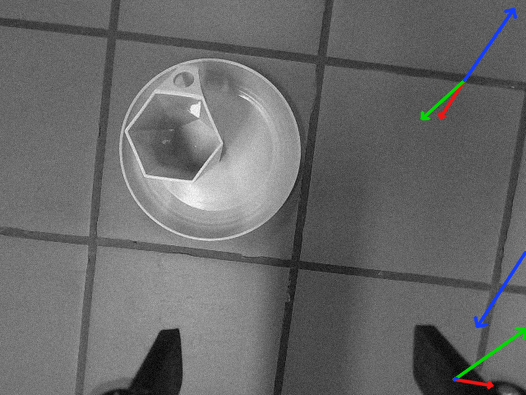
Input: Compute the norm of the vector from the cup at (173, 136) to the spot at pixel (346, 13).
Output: approx 24.4 cm
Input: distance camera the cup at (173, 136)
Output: Depth: 44.0 cm.
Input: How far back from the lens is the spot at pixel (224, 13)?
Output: Estimated at 43.6 cm.
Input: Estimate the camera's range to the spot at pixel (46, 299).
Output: Around 46.2 cm.
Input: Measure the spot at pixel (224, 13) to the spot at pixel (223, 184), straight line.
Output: The distance is about 19.6 cm.
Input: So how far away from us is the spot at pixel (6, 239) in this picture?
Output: The depth is 45.7 cm.
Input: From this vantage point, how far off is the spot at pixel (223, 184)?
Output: Maybe 44.8 cm.
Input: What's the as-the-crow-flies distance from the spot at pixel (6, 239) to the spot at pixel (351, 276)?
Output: Roughly 41.8 cm in a straight line.
